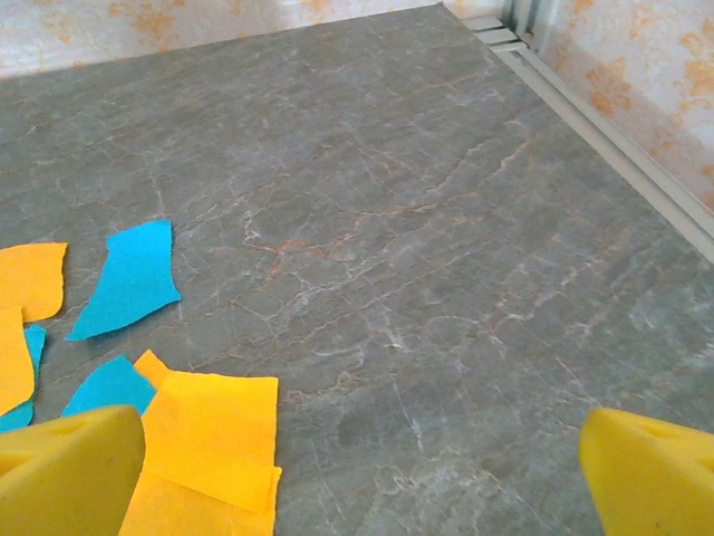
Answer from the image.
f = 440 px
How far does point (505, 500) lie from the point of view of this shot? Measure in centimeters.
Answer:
15.8 cm.
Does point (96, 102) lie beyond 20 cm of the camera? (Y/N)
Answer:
Y.
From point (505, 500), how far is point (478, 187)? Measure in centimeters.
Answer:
16.9 cm.
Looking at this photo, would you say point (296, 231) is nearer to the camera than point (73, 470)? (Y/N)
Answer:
N.
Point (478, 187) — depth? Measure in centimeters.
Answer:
26.1 cm.
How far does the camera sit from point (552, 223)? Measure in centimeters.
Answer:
24.1 cm.
